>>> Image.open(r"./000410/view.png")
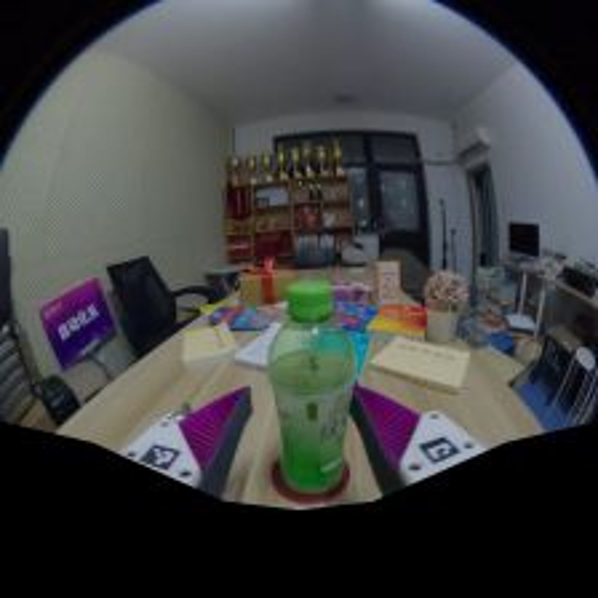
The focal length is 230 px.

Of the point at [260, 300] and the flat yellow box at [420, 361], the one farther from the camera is the point at [260, 300].
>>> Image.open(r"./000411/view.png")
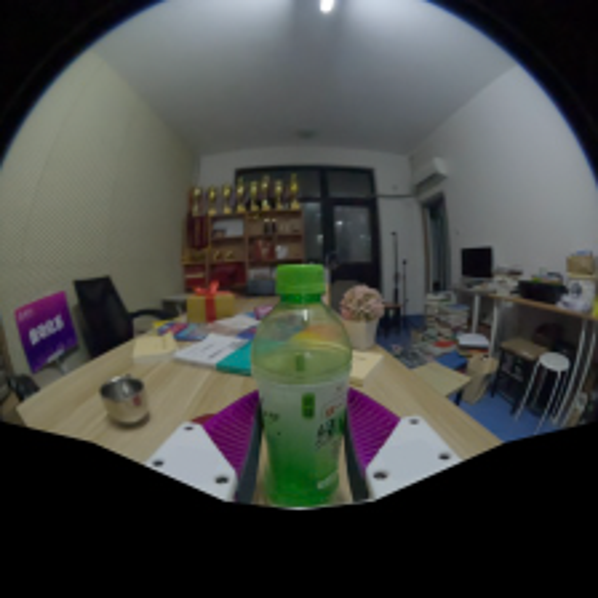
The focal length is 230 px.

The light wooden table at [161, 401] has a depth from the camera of 31 cm.
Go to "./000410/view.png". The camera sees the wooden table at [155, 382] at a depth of 38 cm.
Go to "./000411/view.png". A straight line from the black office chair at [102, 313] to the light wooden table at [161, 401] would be 143 cm long.
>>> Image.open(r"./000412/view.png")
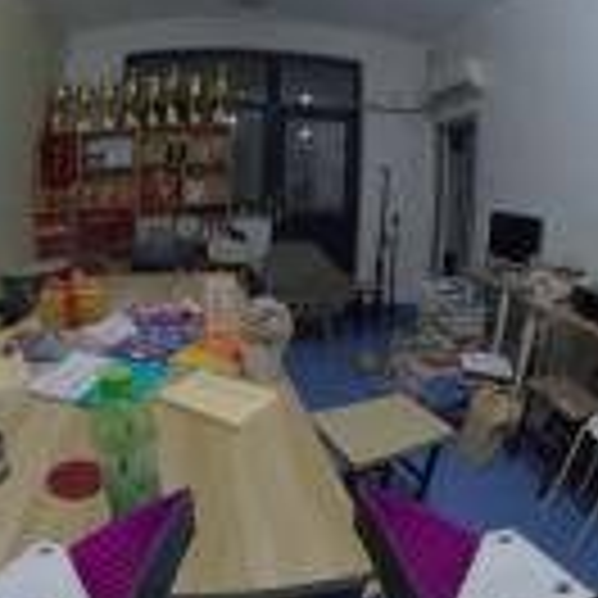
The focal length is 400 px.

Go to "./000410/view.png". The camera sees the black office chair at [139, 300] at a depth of 128 cm.
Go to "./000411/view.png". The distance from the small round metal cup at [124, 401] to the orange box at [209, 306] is 67 cm.
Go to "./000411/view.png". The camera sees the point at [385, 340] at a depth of 287 cm.
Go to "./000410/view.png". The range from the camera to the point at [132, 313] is 119 cm.
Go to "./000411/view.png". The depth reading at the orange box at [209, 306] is 87 cm.
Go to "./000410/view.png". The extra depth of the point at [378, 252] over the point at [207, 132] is 107 cm.
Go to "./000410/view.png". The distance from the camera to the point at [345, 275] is 135 cm.
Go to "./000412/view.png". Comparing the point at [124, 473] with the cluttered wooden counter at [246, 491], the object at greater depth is the cluttered wooden counter at [246, 491].
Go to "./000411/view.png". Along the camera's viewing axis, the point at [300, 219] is 324 cm out.
